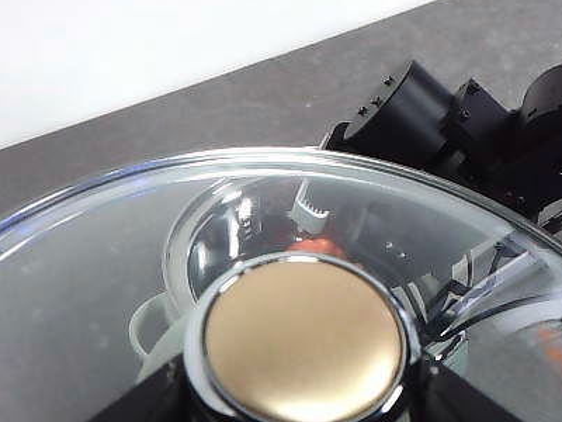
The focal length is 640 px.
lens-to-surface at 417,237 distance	21.0 cm.
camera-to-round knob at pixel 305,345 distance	11.1 cm.
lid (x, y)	54,328
